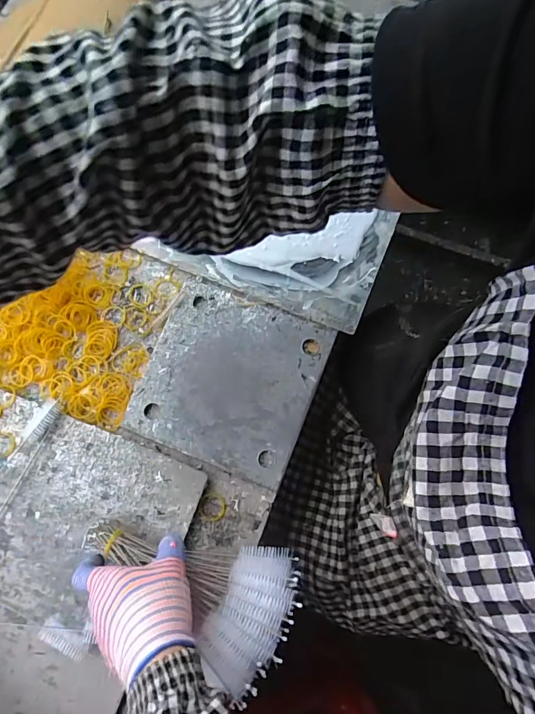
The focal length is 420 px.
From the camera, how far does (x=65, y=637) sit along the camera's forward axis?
382mm

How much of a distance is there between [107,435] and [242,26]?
379 millimetres

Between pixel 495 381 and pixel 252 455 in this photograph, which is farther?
pixel 252 455

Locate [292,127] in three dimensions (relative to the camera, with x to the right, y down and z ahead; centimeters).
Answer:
(1.1, -11.1, 21.3)

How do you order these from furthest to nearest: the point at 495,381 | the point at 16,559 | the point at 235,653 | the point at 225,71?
the point at 16,559 → the point at 235,653 → the point at 495,381 → the point at 225,71

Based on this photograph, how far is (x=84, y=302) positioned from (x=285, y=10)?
37.8cm

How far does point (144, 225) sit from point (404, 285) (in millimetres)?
1135

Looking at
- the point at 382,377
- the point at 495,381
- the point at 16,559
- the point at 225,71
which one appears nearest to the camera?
the point at 225,71

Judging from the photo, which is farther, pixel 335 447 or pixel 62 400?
pixel 335 447

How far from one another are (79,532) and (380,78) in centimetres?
45.5

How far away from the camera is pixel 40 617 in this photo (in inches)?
15.45

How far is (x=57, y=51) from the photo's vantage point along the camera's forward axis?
20.3 cm

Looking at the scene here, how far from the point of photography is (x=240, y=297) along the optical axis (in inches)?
19.89

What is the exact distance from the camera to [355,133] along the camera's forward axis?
0.710 ft

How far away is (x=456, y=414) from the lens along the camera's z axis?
0.901 feet

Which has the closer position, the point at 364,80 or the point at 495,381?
the point at 364,80

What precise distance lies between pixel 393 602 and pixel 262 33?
1.768 feet

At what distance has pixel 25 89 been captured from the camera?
191mm

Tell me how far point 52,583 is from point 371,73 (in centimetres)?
49.7

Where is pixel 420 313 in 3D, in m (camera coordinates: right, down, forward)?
(0.199, -0.055, 0.573)

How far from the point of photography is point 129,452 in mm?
445

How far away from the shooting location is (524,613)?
21.7cm

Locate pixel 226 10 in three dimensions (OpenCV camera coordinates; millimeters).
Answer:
(-23, -181, 229)
